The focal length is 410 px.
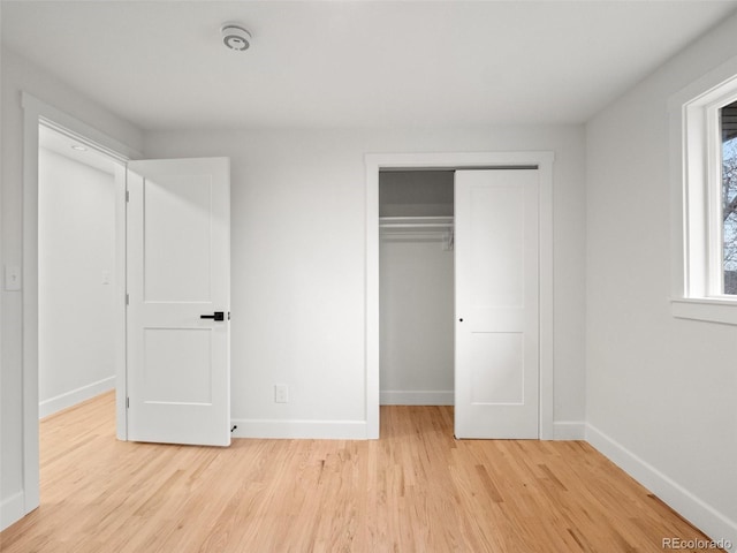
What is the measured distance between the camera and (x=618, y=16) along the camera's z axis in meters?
1.85

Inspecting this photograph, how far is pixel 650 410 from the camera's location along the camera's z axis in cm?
241

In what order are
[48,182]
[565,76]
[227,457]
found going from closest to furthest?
[565,76] → [227,457] → [48,182]

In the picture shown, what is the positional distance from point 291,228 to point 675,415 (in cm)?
272

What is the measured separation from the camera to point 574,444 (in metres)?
3.07

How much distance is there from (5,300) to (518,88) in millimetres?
3072

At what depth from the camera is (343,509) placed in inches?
86.1

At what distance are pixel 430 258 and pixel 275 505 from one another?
2.58m

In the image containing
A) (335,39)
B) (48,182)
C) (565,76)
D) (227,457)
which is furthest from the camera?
(48,182)

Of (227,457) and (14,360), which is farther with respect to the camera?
(227,457)

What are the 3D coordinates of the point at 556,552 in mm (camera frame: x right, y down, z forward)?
(842, 1233, 1836)

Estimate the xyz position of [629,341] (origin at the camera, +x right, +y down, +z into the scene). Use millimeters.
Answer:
(1665, 415, 2621)

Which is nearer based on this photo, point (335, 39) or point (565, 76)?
point (335, 39)

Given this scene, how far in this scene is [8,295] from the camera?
2.07m

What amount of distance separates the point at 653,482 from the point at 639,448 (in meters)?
0.20

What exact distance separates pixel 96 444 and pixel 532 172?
390cm

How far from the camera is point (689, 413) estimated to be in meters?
2.10

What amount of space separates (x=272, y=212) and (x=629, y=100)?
2574 millimetres

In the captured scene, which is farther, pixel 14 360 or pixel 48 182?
pixel 48 182

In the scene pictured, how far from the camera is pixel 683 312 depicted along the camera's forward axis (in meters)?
2.13

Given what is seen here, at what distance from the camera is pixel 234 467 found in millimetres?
2701

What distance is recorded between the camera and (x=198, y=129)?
3273 mm

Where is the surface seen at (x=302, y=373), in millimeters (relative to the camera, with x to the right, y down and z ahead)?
(-523, 768, 3242)
